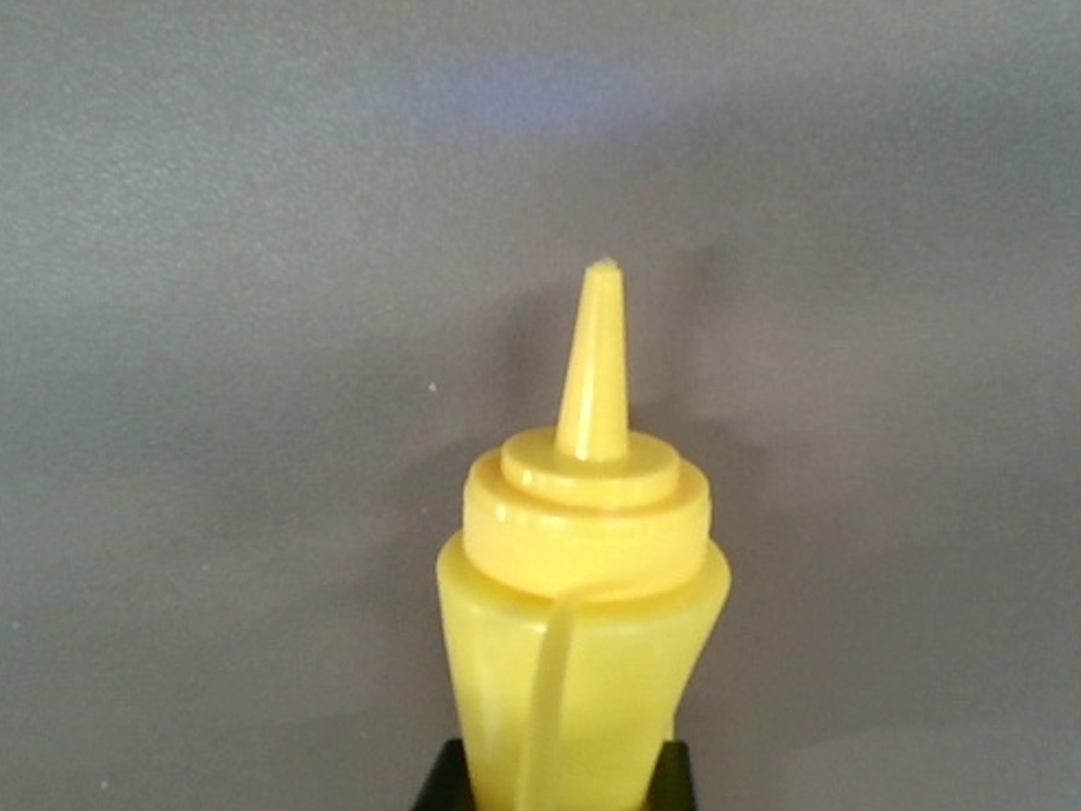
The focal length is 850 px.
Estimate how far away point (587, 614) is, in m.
0.12
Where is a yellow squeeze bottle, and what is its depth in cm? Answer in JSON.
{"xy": [583, 572], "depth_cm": 12.0}
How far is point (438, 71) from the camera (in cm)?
13.5
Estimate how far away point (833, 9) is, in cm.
13.3
